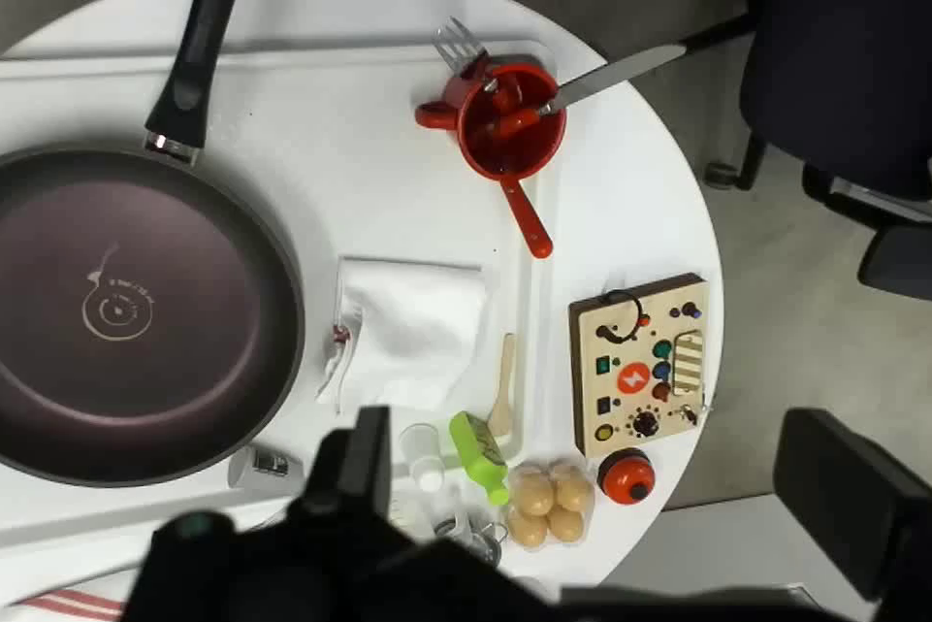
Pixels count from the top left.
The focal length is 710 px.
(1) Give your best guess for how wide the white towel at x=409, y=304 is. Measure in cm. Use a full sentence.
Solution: The white towel at x=409, y=304 is roughly 13.6 centimetres across.
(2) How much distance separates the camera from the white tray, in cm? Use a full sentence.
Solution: The distance between the lens and the white tray is 63.2 centimetres.
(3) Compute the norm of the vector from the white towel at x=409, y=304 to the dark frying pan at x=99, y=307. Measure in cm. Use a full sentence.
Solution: Between the white towel at x=409, y=304 and the dark frying pan at x=99, y=307, the distance is 27.4 centimetres.
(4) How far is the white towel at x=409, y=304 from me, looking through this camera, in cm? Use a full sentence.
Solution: The white towel at x=409, y=304 lies at roughly 67.6 centimetres from the camera.
